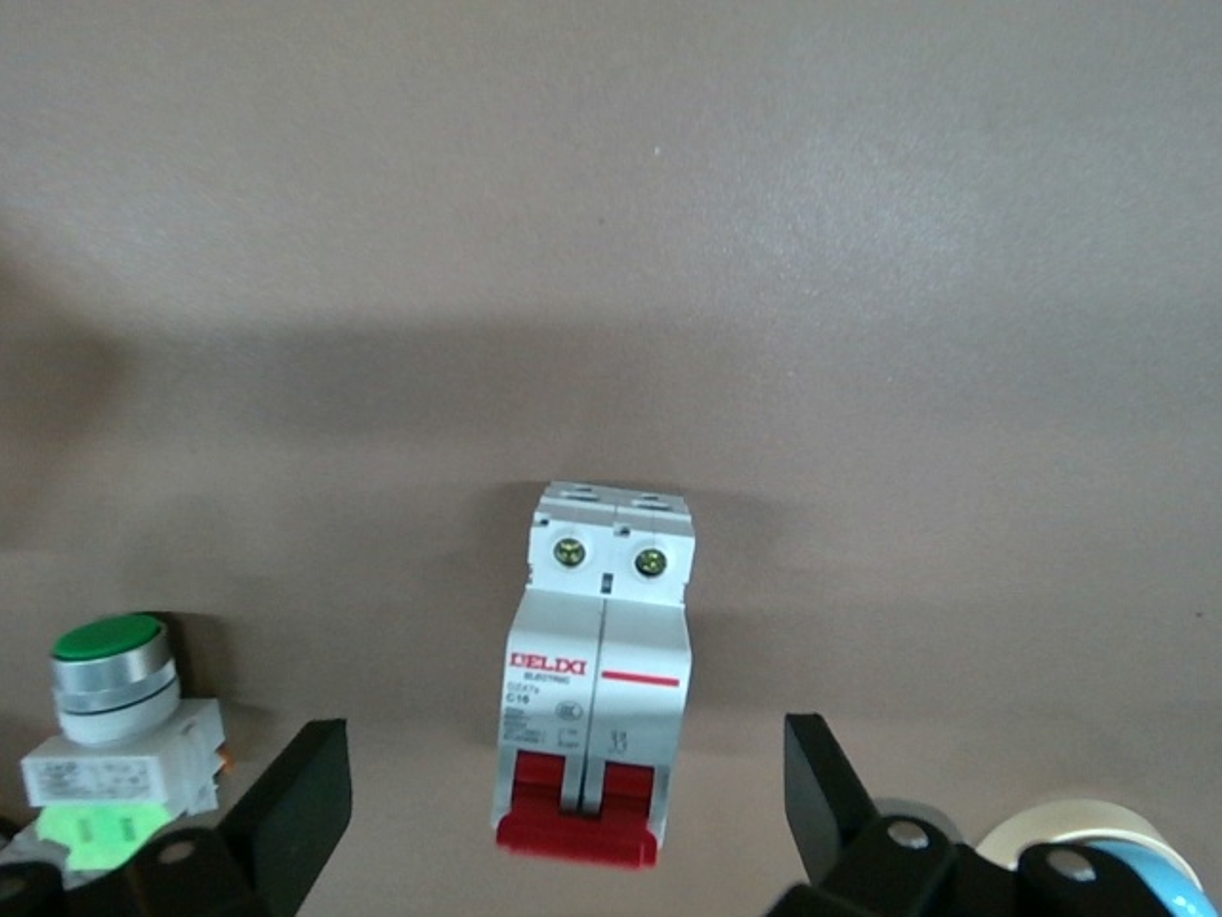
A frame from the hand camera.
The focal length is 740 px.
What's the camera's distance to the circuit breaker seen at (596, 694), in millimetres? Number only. 145
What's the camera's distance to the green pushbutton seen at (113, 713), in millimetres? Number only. 194
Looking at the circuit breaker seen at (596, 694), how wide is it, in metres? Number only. 0.036
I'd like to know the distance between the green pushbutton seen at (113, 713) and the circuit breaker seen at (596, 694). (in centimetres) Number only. 14.0
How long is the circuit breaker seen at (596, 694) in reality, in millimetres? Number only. 86
